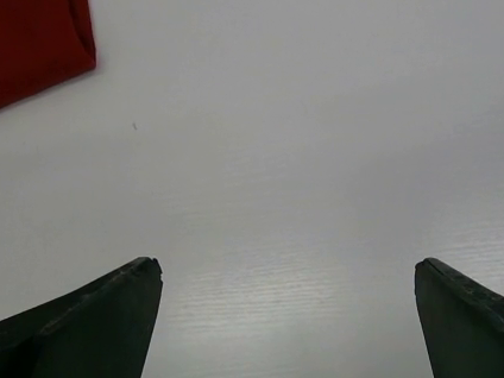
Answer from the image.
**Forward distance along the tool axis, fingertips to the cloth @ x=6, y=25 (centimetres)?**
Still 27.2 centimeters.

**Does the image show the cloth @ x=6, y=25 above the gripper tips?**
Yes.

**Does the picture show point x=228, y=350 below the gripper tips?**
Yes.

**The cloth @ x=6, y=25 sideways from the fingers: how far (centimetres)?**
23.3 centimeters to the left, approximately.

